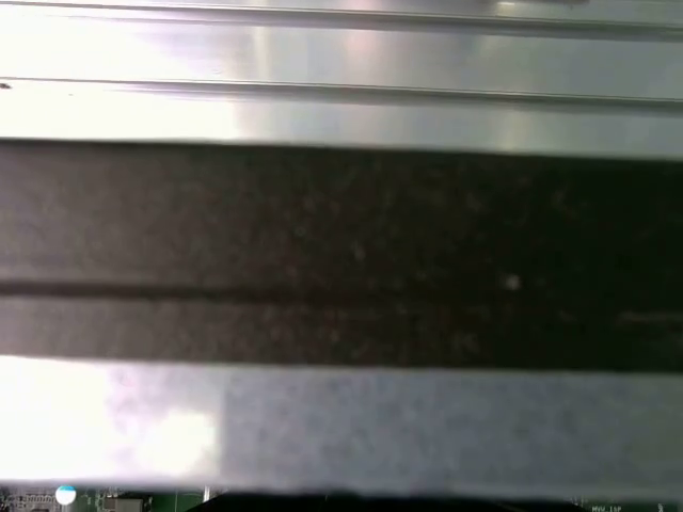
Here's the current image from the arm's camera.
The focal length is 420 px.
Please report the distance between the lens and the spot at pixel x=644, y=90. (in cm)
21.1
Let me know the depth of the spot at pixel x=548, y=143. (in cm)
21.1
Length of the straight line joining the spot at pixel x=423, y=67 and the spot at pixel x=165, y=130 in cm?
13.3
Can you tell how far the spot at pixel x=423, y=67 is from the camera in cm?
21.3
How much distance separates the camera from the spot at pixel x=621, y=89 in cm?
21.1
